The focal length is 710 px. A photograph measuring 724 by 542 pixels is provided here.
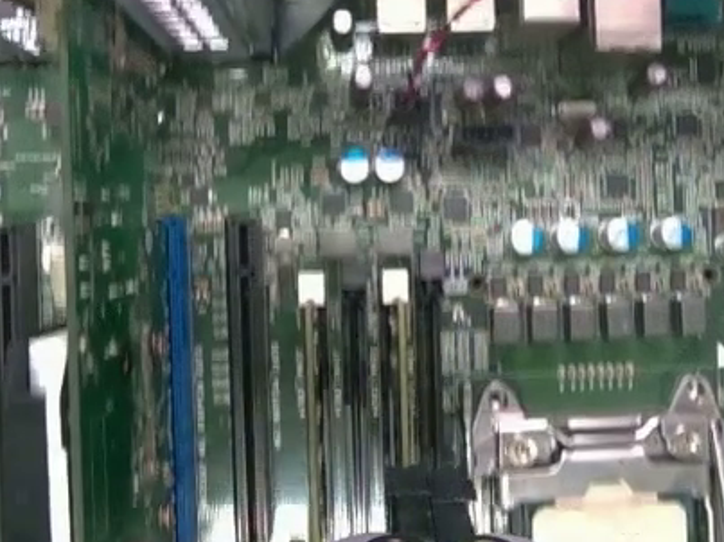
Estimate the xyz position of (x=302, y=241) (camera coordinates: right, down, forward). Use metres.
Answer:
(-0.016, -0.008, 0.196)

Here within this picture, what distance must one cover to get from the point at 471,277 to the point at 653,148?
64 mm

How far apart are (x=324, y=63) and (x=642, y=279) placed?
0.352 feet

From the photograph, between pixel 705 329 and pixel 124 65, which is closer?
pixel 124 65

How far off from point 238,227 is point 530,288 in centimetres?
8.2

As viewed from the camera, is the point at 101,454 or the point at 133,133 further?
the point at 133,133

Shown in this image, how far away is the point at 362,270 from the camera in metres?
0.193

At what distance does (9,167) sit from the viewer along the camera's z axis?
194mm

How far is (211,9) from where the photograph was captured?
15.1 cm

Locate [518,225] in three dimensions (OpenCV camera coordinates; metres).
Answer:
(0.042, -0.012, 0.191)

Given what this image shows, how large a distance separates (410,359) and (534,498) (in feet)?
0.164

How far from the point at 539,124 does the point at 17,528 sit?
0.510 feet

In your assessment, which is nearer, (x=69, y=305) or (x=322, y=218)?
(x=69, y=305)

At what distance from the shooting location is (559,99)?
0.196 metres

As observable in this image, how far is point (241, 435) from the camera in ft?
0.645

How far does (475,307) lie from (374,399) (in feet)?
0.123

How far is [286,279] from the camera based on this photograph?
19.6 centimetres

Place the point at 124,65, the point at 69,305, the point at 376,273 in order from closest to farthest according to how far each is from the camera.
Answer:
the point at 69,305 < the point at 124,65 < the point at 376,273

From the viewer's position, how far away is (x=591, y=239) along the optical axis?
0.646 feet

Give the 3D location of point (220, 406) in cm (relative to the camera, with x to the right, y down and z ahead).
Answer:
(-3.9, 3.7, 19.8)

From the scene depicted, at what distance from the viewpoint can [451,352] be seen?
0.198 metres

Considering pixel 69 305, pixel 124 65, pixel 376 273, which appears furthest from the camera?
pixel 376 273

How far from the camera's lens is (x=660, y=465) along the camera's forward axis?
0.641 ft
